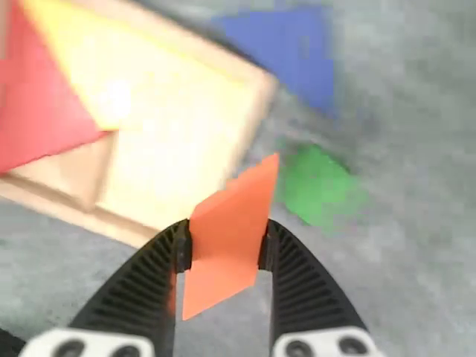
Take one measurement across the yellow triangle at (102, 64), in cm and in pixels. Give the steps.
Actual size ≈ 4.3 cm
Opposite edges: (82, 102), (124, 25)
Apparent size = √((124 - 82)² + (102 - 25)²) = 88 px
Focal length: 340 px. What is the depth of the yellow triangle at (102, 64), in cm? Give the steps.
Depth = focal length × actual size / apparent size = 340 × 4.3 / 88 = 16.6 cm
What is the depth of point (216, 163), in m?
0.18
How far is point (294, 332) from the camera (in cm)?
8.0
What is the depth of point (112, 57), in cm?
15.9
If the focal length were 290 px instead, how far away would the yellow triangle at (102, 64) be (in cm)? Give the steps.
Depth = focal length × actual size / apparent size = 290 × 4.3 / 88 = 14.2 cm
